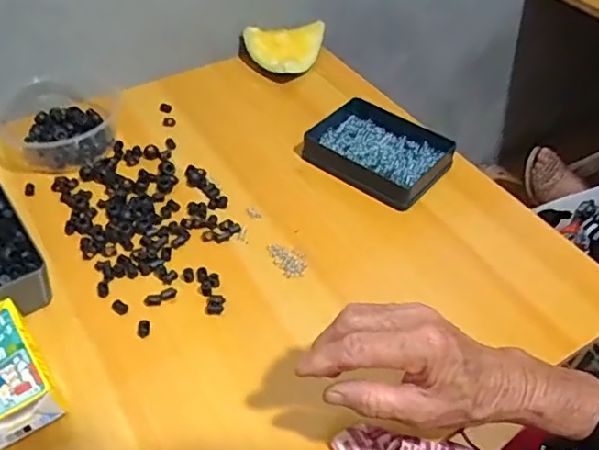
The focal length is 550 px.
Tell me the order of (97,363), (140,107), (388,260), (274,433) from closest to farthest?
1. (274,433)
2. (97,363)
3. (388,260)
4. (140,107)

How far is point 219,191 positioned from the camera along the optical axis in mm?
613

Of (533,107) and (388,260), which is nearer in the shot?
(388,260)

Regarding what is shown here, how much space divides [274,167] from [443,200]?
19.8 centimetres

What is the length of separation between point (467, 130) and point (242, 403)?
4.200 feet

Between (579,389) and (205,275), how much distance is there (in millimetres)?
328

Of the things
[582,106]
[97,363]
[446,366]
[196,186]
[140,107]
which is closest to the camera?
[446,366]

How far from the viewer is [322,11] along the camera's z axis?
1170 mm

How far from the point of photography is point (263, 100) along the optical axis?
0.768 meters

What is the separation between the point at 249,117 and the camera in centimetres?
74.2

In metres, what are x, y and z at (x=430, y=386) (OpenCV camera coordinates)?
(0.080, 0.098, 0.329)

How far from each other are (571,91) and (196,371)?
126.6 cm

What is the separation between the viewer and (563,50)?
1.264 m

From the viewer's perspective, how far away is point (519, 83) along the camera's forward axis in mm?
1380

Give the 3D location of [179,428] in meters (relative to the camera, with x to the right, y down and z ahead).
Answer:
(-0.097, 0.163, 0.431)

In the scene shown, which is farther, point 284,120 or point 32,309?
point 284,120

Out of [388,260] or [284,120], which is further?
[284,120]

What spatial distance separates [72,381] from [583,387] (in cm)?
39.6

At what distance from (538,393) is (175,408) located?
27.5cm

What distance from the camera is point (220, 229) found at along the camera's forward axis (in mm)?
573

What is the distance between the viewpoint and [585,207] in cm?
98.2

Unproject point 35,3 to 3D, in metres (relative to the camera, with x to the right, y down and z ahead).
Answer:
(-0.307, -0.256, 0.654)

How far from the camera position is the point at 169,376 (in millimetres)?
460
